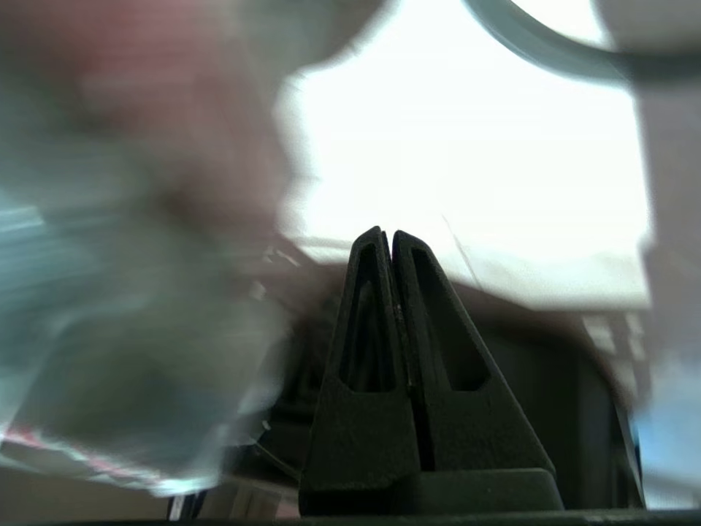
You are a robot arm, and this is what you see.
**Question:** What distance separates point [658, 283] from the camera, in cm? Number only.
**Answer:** 46.2

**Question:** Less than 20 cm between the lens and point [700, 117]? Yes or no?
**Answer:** no

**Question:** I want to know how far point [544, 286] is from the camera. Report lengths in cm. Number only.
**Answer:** 51.9

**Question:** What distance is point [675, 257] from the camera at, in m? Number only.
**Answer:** 0.426

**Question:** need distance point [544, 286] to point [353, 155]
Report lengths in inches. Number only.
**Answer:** 10.5

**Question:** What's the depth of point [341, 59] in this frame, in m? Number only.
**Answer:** 0.332

